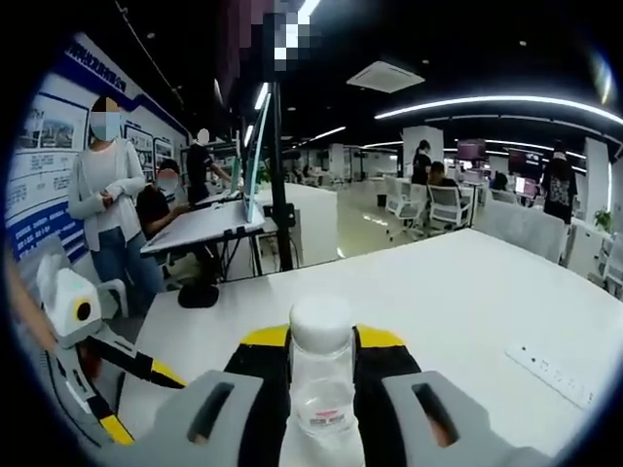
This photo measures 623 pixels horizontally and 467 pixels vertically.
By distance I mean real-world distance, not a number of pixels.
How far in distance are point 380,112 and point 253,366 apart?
5.408 m

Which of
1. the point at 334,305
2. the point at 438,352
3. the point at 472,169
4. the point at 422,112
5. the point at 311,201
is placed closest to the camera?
the point at 334,305

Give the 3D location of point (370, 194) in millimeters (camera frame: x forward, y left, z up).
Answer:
(5034, -1246, 1084)

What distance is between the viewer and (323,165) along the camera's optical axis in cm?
510.8

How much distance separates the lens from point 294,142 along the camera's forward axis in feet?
15.772

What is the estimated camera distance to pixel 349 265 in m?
0.526

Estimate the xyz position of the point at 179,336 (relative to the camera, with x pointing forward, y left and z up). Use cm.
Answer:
(26.5, 24.8, -17.4)

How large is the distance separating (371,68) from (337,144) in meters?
2.839

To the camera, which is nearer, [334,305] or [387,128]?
[334,305]

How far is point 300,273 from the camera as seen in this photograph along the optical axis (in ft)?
1.601

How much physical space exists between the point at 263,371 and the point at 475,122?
601.5 cm

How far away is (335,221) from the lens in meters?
2.052

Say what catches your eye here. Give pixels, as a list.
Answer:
- clear water bottle (321, 375)

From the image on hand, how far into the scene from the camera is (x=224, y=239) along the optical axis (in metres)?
0.344

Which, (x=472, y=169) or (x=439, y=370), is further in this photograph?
(x=472, y=169)

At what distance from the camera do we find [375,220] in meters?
3.890

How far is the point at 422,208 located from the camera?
2.720 m

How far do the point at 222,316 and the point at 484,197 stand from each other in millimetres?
4937
